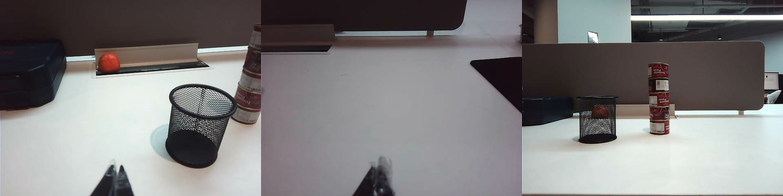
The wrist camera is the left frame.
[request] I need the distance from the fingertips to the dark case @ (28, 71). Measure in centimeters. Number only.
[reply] 36.4
